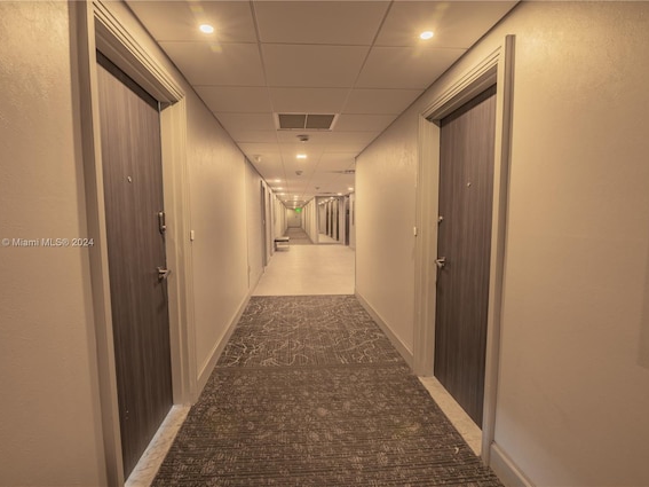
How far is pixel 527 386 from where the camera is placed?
1.47m

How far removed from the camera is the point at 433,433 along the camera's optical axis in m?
1.96

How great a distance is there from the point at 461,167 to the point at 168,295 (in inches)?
94.9

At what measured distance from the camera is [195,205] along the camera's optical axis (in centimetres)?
229

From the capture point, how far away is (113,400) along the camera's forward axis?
3.94ft

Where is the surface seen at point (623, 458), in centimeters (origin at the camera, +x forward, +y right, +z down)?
(104, 103, 75)

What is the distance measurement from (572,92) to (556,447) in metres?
1.52

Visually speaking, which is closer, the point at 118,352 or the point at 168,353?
the point at 118,352

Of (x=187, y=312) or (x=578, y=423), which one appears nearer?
(x=578, y=423)

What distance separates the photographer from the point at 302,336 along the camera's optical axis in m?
3.51

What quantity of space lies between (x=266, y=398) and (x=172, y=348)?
83cm

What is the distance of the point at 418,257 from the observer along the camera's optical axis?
104 inches

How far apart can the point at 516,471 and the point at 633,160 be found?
1550 mm

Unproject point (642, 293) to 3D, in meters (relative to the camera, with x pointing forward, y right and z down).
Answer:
(0.97, 1.03, 0.16)

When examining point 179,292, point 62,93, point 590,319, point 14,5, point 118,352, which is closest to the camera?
point 14,5

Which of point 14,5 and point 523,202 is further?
point 523,202

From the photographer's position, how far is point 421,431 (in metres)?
1.98

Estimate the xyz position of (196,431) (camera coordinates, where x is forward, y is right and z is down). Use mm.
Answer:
(1915, -882, 1281)

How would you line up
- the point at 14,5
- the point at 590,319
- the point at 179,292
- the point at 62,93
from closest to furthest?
the point at 14,5 → the point at 62,93 → the point at 590,319 → the point at 179,292

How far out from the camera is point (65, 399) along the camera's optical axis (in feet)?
3.19

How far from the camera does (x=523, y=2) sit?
4.74ft

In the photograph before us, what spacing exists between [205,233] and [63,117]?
1.63 metres

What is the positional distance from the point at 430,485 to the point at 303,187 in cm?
867
